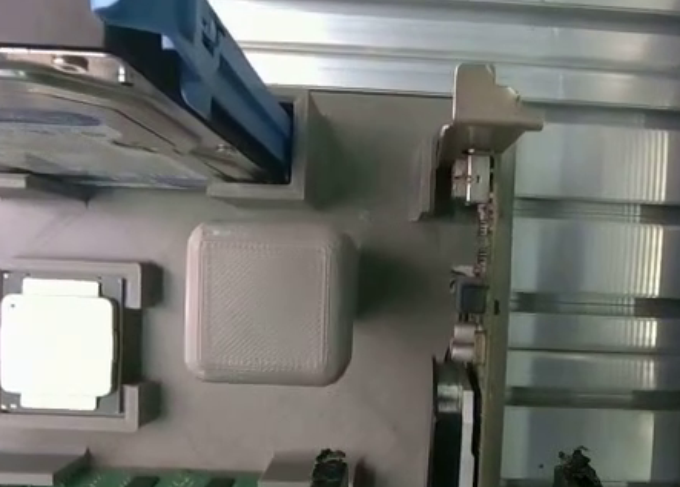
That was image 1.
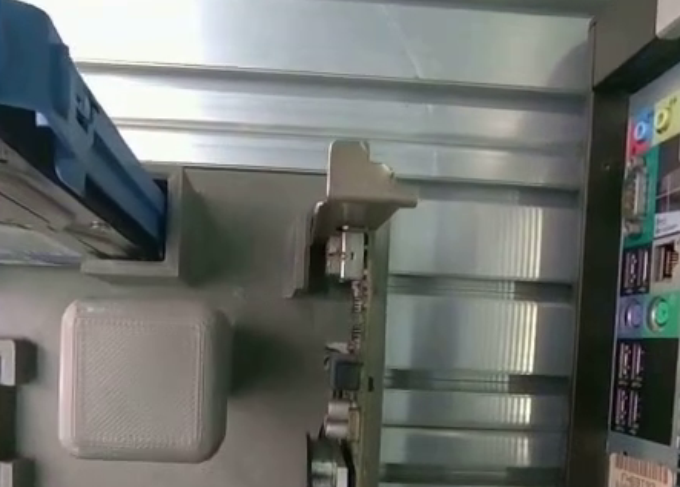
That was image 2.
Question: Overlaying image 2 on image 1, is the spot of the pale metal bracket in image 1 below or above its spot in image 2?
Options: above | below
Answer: above

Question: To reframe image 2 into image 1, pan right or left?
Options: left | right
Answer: left

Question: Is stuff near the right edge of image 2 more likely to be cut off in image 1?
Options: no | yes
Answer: yes

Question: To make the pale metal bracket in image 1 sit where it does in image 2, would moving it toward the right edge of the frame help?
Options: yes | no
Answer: no

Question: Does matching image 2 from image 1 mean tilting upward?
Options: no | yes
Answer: yes

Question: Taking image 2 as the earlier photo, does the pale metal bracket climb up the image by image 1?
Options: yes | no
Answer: yes

